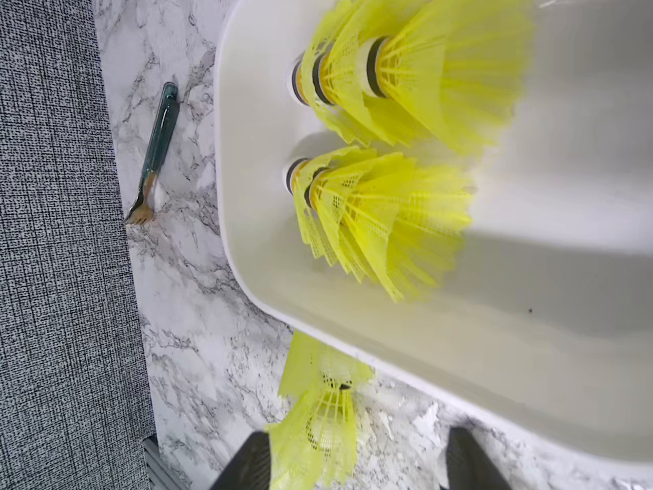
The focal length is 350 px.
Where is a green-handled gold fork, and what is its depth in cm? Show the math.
Pixel: (140, 214)
Opposite edges: (137, 224), (176, 87)
Size in the image = sqrt((176 - 137)^2 + (224 - 87)^2) = 142 px
Real size ≈ 17.2 cm
Depth = focal length * real size / size in the image = 350 * 17.2 / 142 = 42.4 cm
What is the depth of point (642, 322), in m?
0.14
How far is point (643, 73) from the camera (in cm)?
13.0
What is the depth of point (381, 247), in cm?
15.1
